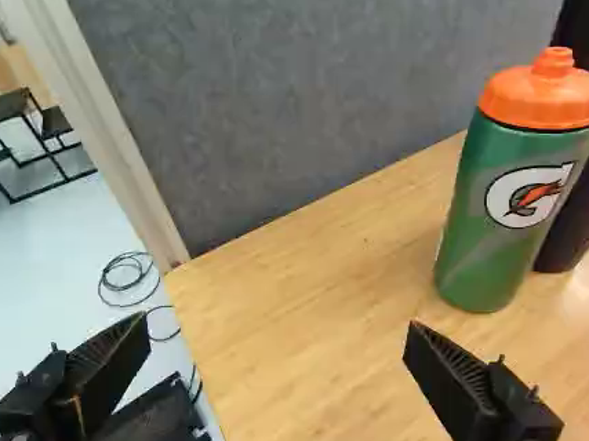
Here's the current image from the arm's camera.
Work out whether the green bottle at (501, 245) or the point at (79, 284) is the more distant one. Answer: The point at (79, 284).
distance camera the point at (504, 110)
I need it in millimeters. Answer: 225 mm.
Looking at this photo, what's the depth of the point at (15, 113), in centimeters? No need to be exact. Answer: 186 cm.
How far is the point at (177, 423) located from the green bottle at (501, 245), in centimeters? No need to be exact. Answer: 100 cm.
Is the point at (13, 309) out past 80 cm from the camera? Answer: Yes.
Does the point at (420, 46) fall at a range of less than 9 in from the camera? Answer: No.
